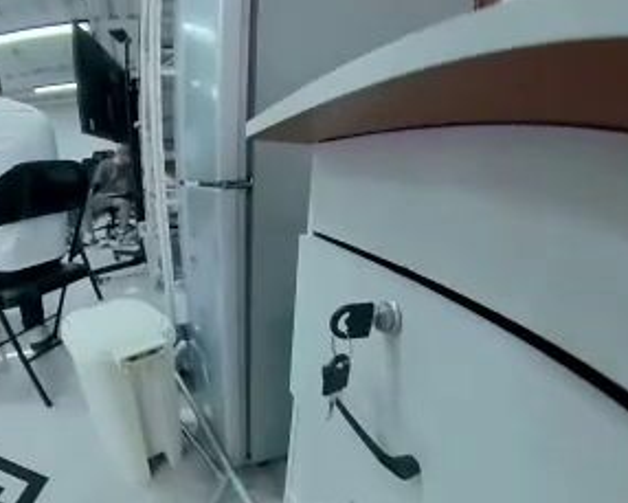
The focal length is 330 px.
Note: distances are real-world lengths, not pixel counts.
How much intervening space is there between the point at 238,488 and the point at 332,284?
1.847ft

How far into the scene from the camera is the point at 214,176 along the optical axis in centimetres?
53.8

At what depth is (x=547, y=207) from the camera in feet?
0.379

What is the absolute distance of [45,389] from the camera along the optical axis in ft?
2.896

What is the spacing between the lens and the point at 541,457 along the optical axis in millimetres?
97

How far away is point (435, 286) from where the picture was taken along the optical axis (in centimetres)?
17.2

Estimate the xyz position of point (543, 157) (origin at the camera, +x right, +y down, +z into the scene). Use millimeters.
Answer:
(83, -39, 117)

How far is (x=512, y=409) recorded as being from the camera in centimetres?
11.3

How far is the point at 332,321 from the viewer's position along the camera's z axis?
16.9cm

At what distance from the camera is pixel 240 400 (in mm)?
628

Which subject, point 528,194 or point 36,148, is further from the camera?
point 36,148

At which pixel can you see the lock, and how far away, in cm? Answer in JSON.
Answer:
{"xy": [356, 326], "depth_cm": 17.4}

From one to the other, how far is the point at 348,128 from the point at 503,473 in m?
0.204

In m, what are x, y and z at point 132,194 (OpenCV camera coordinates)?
(-1.323, -0.493, 2.353)

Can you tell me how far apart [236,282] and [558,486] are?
1.740 ft

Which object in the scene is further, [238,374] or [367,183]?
[238,374]

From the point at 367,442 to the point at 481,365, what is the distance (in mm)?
82

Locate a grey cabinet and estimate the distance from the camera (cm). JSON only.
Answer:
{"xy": [266, 86], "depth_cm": 52.6}

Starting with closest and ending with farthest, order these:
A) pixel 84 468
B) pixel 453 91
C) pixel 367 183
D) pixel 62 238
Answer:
pixel 453 91
pixel 367 183
pixel 84 468
pixel 62 238
